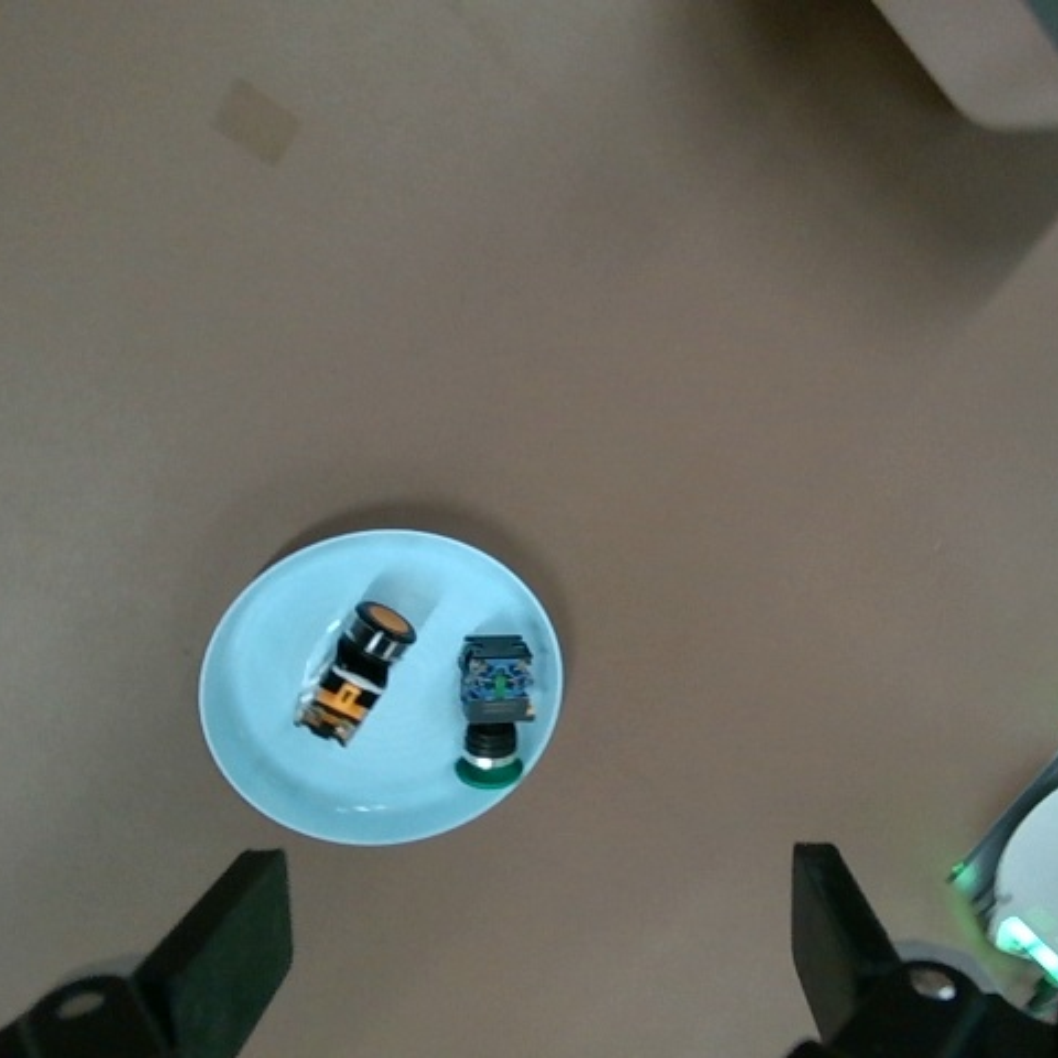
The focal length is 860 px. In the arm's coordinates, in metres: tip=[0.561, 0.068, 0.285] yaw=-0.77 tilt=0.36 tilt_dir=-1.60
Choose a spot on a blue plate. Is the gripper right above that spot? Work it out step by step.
Blue plate: at (384, 787)
Spot straight below the gripper: (436, 470)
Error right in the image ≈ -0.044 m
Error up in the image ≈ -0.180 m
Image right, in the arm's axes = (cos(yaw), sin(yaw)) = (cos(-0.77), sin(-0.77)) = (0.718, -0.696)
Image up, in the arm's axes = (-sin(yaw), cos(yaw)) = (0.696, 0.718)
Move = error right · image right + error up · image up = -0.044 · (0.718, -0.696) + (-0.180) · (0.696, 0.718) = (-0.157, -0.099) m
Goal = tip + move = (0.561, 0.068) + (-0.157, -0.099) = (0.404, -0.031) m
Length of the move = √((-0.157)² + (-0.099)²) = 0.186 m
Lined up (within 0.02 m)? 0.186 ≥ 0.02, so no
